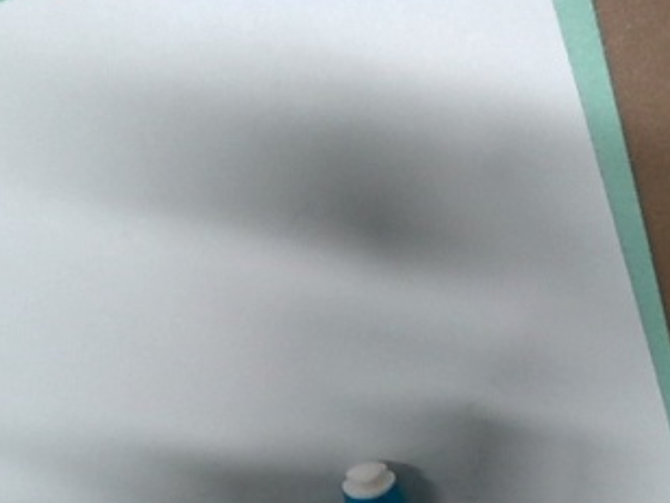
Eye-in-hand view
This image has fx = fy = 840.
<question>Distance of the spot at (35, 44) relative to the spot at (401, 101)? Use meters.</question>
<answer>0.095</answer>
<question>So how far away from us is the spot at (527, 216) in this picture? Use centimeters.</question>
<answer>22.5</answer>
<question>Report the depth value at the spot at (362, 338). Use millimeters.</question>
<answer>235</answer>
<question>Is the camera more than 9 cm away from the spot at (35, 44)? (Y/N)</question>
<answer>Y</answer>
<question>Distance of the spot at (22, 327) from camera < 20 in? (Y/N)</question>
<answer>Y</answer>
